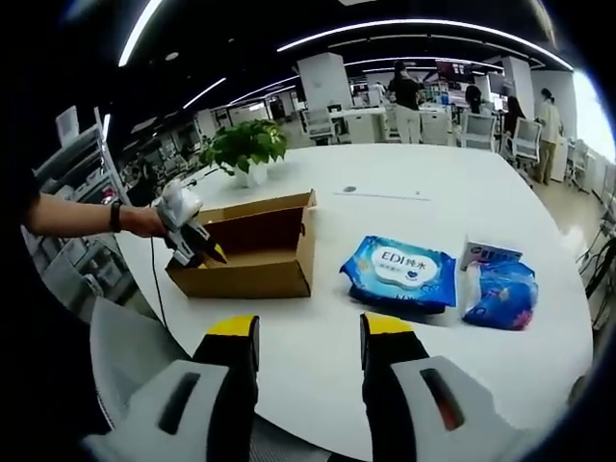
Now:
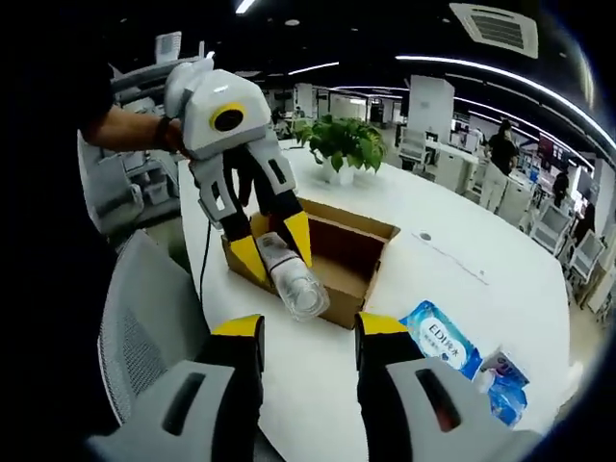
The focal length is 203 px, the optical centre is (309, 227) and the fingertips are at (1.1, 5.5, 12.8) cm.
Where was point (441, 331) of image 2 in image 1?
[395, 254]
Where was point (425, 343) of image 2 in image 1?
[383, 270]
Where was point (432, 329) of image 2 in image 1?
[385, 257]
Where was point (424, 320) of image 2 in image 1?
[373, 253]
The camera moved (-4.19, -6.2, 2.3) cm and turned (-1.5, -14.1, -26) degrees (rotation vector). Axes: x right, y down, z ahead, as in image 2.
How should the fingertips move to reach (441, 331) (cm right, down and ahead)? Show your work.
Match in image 1: (395, 254)
Lens distortion: too large to triangulate
Depth ~ 24.8 cm
Right of the camera ~ 21.6 cm
Down from the camera ~ 17.1 cm
From the fingertips = (right, down, depth) - fingertips = (21.6, 17.1, 24.8) - (1.1, 5.5, 12.8) = (20.5, 11.6, 12.0) cm
Between the fingers? no
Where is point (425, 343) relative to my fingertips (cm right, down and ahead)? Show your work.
Match in image 1: (383, 270)
Lens distortion: too large to triangulate
Depth ~ 23.6 cm
Right of the camera ~ 17.9 cm
Down from the camera ~ 17.7 cm
From the fingertips = (right, down, depth) - fingertips = (17.9, 17.7, 23.6) - (1.1, 5.5, 12.8) = (16.8, 12.2, 10.8) cm
Between the fingers? no
